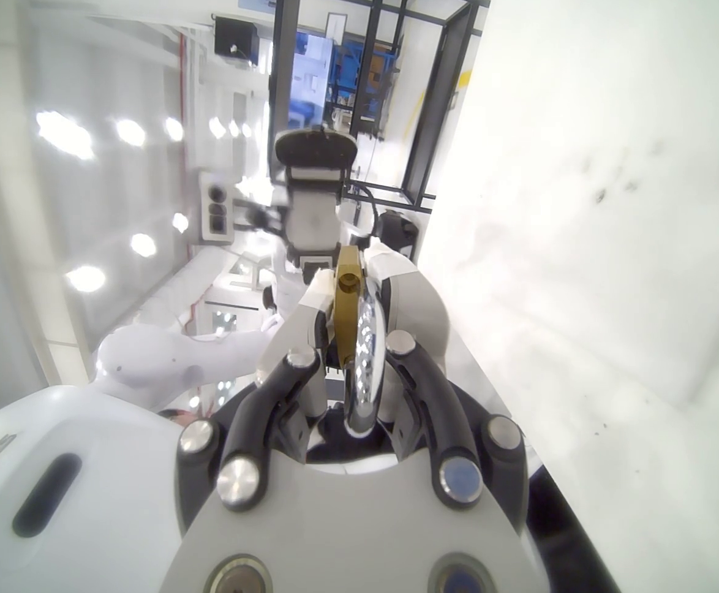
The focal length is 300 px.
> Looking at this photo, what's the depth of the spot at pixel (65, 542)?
~0.202 meters
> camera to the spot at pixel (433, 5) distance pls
~2.555 meters
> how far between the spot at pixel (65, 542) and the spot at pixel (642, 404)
~0.417 meters
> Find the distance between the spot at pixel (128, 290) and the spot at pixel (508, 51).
~5.184 meters
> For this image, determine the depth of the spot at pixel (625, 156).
~0.197 meters
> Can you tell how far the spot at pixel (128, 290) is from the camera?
~4.138 meters
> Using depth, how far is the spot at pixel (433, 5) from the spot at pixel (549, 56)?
~3.450 meters
